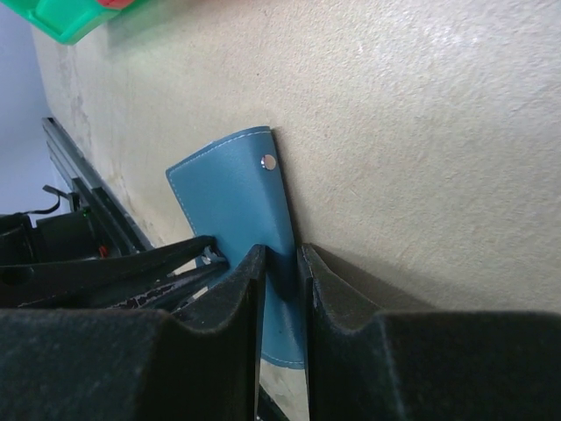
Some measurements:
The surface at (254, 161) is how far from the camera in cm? 13.8
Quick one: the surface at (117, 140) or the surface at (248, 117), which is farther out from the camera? surface at (117, 140)
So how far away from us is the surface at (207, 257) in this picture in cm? 17.5
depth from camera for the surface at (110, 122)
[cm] 32.2
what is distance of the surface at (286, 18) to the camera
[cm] 12.7
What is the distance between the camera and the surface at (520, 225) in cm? 8.6
